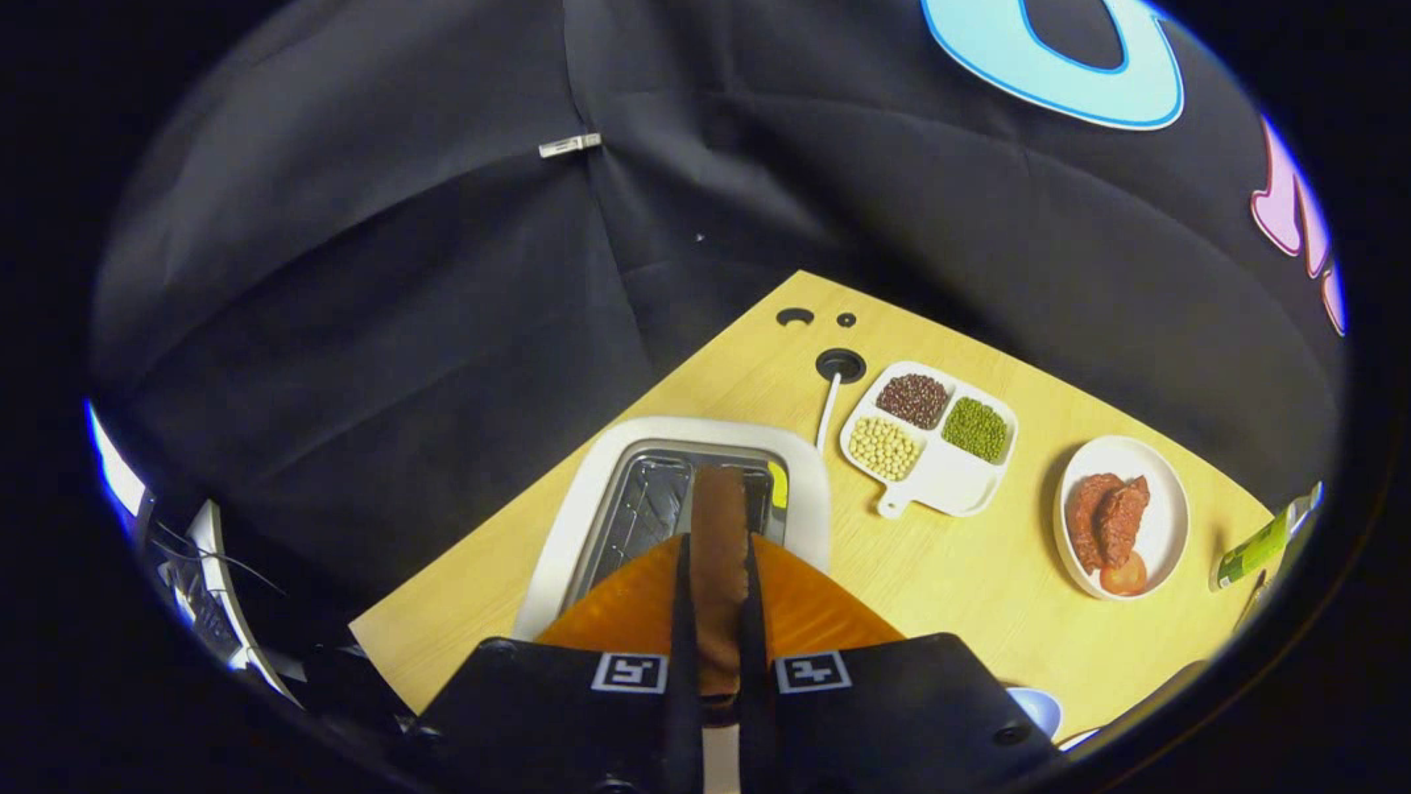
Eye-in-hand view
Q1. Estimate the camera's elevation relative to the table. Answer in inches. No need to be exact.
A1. ~14 inches

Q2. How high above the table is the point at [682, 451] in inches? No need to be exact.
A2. ~6 inches

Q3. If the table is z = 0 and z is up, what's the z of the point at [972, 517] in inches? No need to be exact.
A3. ~0 inches

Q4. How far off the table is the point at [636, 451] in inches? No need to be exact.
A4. ~7 inches

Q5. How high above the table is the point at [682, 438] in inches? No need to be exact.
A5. ~7 inches

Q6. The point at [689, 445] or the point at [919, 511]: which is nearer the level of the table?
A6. the point at [919, 511]

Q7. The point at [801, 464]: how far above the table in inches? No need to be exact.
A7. ~7 inches

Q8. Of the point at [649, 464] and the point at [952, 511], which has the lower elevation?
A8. the point at [952, 511]

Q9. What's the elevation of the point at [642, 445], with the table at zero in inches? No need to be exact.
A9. ~7 inches

